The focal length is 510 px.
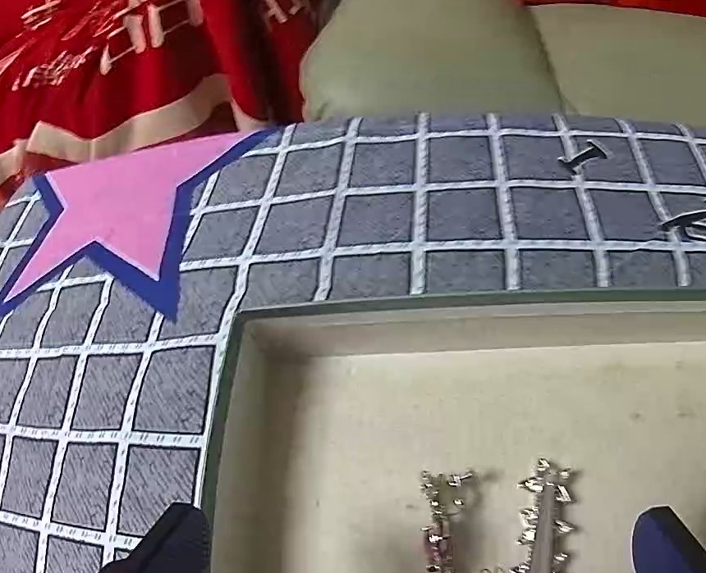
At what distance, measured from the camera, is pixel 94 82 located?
25.35 inches

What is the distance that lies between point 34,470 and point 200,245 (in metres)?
0.135

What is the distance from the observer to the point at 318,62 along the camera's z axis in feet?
1.503

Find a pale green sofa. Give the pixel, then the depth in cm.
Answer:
[494, 56], 44.7 cm

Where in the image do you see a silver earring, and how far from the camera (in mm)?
(445, 523), 138 mm

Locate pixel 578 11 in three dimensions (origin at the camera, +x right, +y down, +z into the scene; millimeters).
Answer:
(292, -396, 580)

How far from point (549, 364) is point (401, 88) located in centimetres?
32.1

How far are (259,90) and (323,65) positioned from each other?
0.211 m

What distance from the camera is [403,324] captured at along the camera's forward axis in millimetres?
173

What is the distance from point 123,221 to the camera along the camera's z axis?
0.272 meters

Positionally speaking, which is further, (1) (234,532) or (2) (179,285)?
(2) (179,285)

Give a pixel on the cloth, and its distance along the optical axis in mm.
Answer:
(85,418), 200 mm

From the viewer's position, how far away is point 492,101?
40.7cm

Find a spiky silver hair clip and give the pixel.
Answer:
(543, 561)

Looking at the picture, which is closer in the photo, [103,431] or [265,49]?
[103,431]

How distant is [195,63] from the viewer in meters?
0.624

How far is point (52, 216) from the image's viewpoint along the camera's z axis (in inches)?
11.66

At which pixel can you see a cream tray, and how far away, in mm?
[577, 335], 169 mm

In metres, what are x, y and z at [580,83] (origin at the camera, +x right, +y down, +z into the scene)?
(0.223, -0.217, 0.454)

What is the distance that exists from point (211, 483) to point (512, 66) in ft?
1.474

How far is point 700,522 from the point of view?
0.413 feet

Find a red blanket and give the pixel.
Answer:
[43, 7]

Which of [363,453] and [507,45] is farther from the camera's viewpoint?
[507,45]
